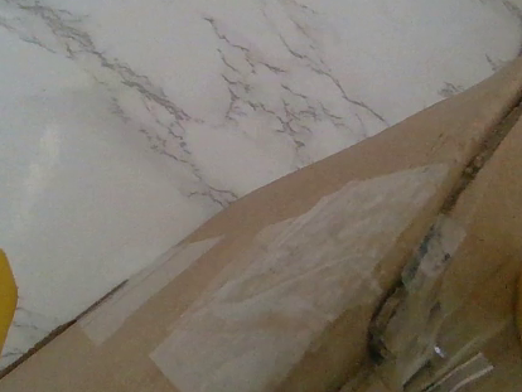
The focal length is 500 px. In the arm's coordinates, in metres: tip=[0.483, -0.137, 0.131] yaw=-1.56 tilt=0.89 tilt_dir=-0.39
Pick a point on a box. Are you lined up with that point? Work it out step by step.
Box: at (370, 265)
Going straight down, the gripper lands at: (263, 279)
Gap right in the picture: about 0.007 m
Gap up in the picture: about 0.002 m
Picture right, in the arm's axes = (cos(yaw), sin(yaw)) = (cos(-1.56), sin(-1.56)) = (0.011, -1.000)
Picture up, in the arm's axes = (-sin(yaw), cos(yaw)) = (1.000, 0.011)
Move = gap right * picture right + gap up * picture up = 0.007 * (0.011, -1.000) + 0.002 * (1.000, 0.011) = (0.002, -0.007) m
Goal = tip + move = (0.483, -0.137) + (0.002, -0.007) = (0.485, -0.144) m
Length of the move = sqrt(0.002^2 + (-0.007)^2) = 0.007 m
Lined up (within 0.02 m)? 0.007 < 0.02, so yes
